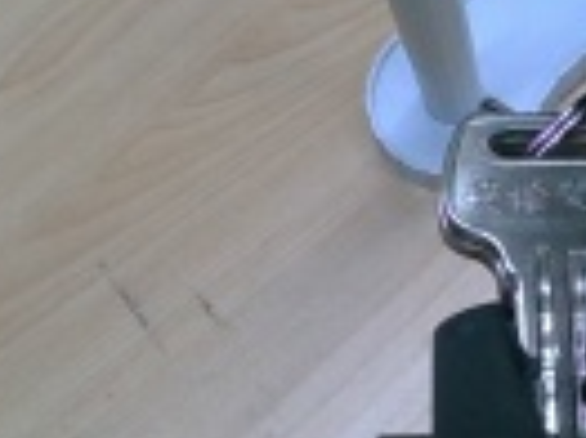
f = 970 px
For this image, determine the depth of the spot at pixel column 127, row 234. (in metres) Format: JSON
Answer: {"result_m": 0.348}
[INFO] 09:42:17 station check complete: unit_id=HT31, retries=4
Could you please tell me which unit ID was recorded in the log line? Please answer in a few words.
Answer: HT31
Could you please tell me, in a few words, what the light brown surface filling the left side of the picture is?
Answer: a wood-grain surface
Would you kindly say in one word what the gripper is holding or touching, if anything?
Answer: key
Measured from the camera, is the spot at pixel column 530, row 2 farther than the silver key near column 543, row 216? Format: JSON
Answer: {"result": true}
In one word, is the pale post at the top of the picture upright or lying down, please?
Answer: upright
